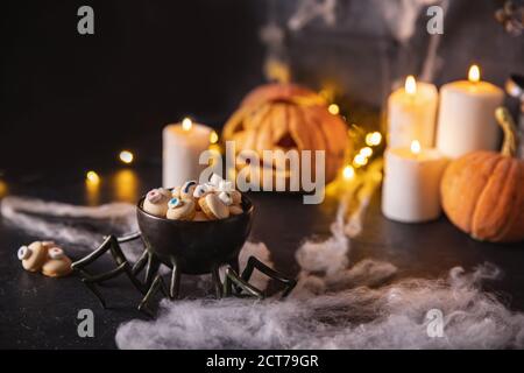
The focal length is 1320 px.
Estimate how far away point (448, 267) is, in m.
1.320
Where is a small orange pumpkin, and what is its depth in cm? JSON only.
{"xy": [288, 125], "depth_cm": 154.4}
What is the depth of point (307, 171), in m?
1.546
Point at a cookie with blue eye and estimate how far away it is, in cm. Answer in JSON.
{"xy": [213, 206], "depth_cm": 117.8}
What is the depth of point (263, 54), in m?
1.838
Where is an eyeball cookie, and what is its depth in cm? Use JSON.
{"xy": [33, 255], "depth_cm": 126.5}
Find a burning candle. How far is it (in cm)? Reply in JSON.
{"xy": [468, 115], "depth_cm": 150.4}
